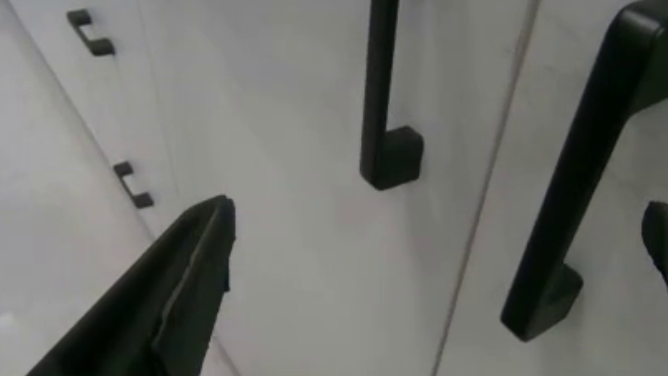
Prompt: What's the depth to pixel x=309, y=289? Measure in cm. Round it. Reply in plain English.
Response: Looking through the camera, pixel x=309, y=289 is about 35 cm away.

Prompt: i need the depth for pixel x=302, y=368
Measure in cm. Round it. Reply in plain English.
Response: As far as I can tell, pixel x=302, y=368 is 41 cm from the camera.

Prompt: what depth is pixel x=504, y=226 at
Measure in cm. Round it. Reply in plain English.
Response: In camera coordinates, pixel x=504, y=226 has a depth of 18 cm.

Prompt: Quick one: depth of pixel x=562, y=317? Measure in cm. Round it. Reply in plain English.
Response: The estimated depth of pixel x=562, y=317 from the camera is 16 cm.

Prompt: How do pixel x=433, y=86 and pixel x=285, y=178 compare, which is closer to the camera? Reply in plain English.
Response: Between pixel x=433, y=86 and pixel x=285, y=178, the one more in the foreground is pixel x=433, y=86.

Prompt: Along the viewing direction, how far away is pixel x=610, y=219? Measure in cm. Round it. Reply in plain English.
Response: The z-distance from the camera to pixel x=610, y=219 is 14 cm.

